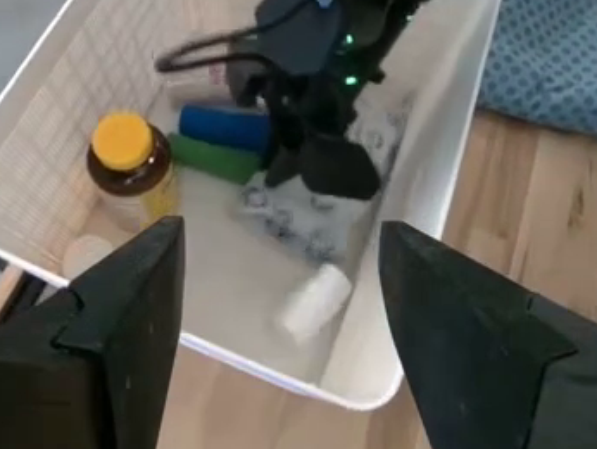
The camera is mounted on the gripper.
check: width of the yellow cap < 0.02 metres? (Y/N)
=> N.
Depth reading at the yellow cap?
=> 0.455 metres.
